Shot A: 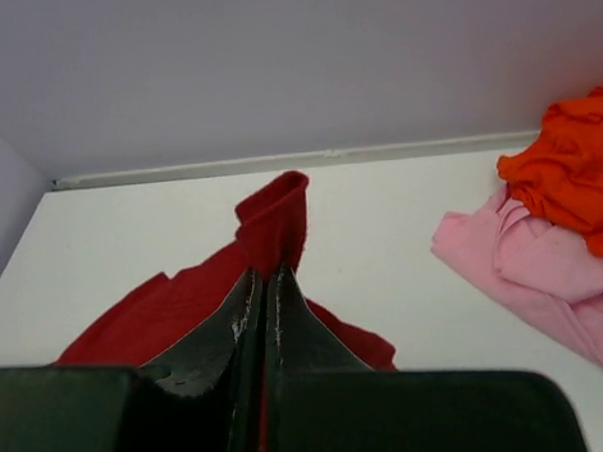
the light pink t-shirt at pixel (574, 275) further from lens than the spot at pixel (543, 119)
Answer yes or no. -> No
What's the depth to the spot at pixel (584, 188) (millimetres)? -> Roughly 591 millimetres
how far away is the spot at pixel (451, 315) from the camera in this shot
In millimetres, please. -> Roughly 613 millimetres
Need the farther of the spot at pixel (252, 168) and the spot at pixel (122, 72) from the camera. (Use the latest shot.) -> The spot at pixel (252, 168)
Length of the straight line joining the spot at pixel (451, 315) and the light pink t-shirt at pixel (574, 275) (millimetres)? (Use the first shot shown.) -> Roughly 141 millimetres
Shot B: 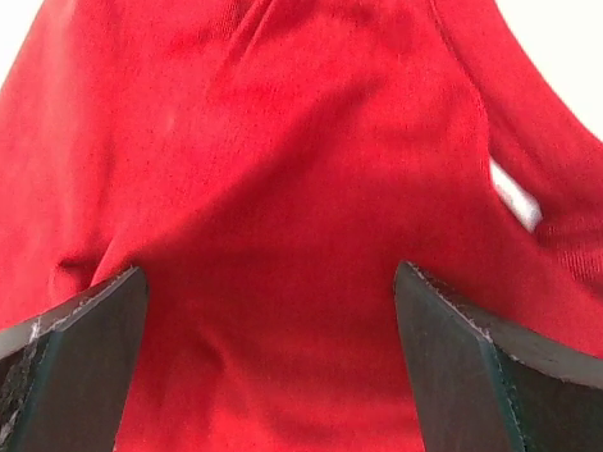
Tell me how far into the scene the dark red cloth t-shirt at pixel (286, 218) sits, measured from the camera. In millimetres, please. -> Roughly 144 millimetres
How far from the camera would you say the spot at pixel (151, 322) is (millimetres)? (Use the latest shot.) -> Roughly 155 millimetres
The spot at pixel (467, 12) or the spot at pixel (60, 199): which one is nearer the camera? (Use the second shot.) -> The spot at pixel (467, 12)
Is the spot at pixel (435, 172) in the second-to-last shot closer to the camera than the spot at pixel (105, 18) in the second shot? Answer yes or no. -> No
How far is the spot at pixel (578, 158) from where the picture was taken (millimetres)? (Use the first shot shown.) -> Roughly 605 millimetres
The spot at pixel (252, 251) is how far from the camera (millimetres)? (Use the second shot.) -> Roughly 146 millimetres
